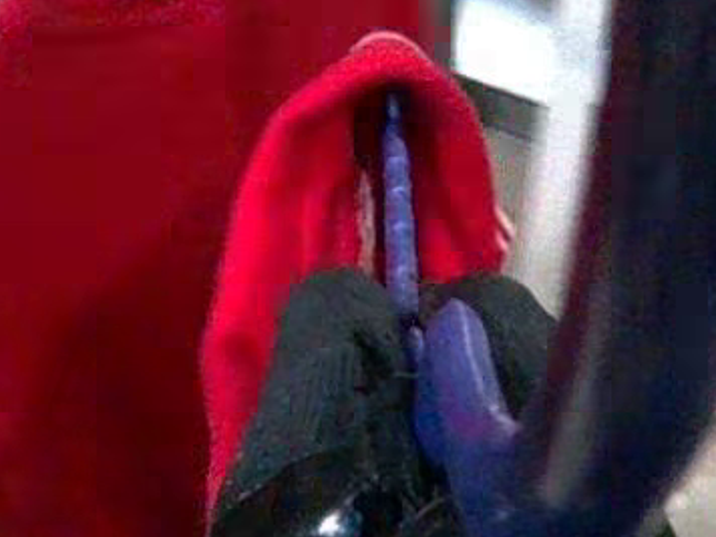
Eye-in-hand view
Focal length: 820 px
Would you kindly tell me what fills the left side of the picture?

Red material, apparently fabric

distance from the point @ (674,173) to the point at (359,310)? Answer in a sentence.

That's roughly 0.037 m.

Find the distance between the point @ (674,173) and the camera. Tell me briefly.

Approximately 0.050 m.

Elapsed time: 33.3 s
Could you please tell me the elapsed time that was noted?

33.3 s

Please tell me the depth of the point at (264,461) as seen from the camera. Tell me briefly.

About 0.064 m from the camera.

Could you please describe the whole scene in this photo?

Two dark gripper fingers reach up from the bottom of the picture towards a fold of bright red fabric. A bluish-purple rod runs between them into the fold, and a blurry, dark curved object fills much of the right side. More red fills the left, with a blurred, pale background at the upper right.

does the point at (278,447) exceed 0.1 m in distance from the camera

no

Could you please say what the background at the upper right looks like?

It is a blurry area of white and grey shapes, too unclear to identify the setting.

